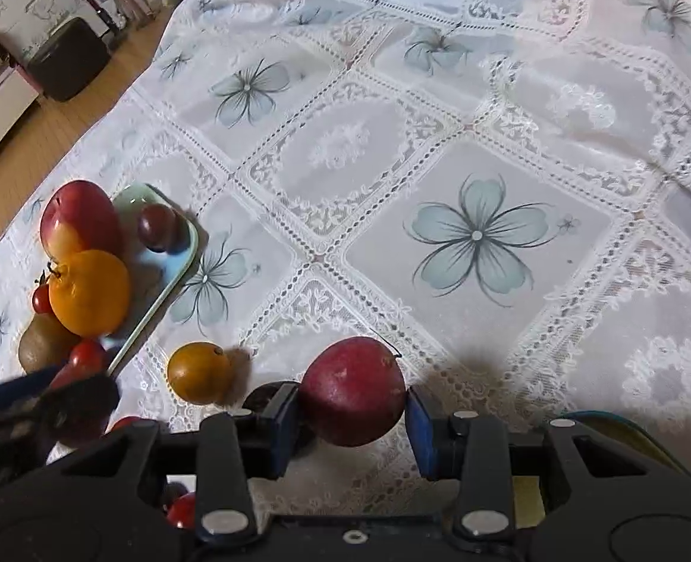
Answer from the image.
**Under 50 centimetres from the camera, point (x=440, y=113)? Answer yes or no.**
Yes

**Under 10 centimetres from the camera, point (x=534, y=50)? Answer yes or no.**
No

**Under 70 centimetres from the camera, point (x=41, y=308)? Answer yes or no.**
Yes

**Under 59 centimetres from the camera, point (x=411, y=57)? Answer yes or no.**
Yes

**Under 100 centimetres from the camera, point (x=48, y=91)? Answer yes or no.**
No

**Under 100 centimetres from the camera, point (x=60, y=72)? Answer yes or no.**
No

